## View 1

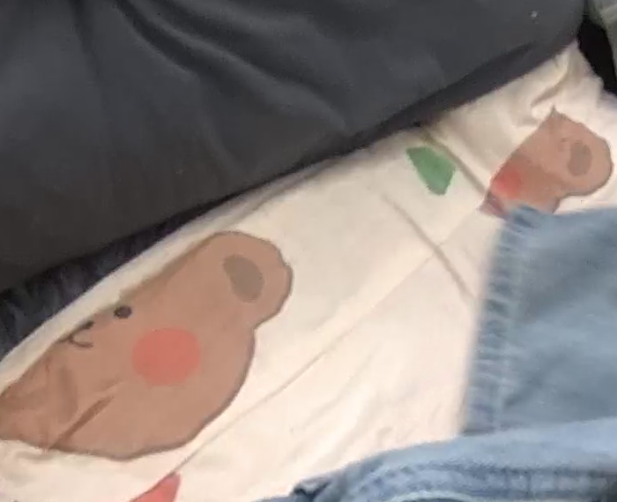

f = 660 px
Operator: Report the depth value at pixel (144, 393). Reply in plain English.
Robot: Maybe 34.1 cm.
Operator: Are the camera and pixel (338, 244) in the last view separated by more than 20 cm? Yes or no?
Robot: yes
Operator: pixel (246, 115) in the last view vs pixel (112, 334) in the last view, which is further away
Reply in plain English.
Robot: Pixel (246, 115) in the last view, I'd say.
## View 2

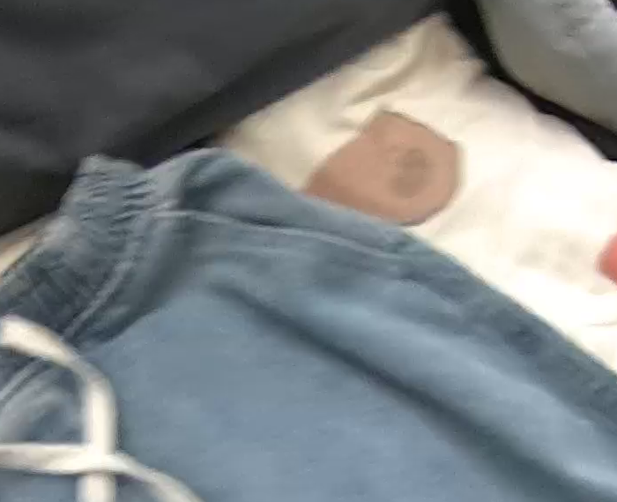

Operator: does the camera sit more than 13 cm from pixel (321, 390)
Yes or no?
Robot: yes
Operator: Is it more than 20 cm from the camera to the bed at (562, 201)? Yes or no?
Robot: yes
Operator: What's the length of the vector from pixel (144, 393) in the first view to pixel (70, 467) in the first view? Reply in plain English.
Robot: Straight line: 5.8 cm.
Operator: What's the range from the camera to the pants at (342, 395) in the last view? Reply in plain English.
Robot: That's 31.0 cm.
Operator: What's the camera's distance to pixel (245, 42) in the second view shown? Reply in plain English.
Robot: I'd estimate 40.3 cm.
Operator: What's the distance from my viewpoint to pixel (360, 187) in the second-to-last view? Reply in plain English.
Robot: Looks like 49.5 cm.
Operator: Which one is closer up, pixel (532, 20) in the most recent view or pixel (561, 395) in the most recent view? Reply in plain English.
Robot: Pixel (561, 395) in the most recent view is nearer the lens.
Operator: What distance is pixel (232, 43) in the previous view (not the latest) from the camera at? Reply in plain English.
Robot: About 39.2 cm.
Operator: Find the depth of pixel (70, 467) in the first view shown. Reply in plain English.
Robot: Close to 30.3 cm.
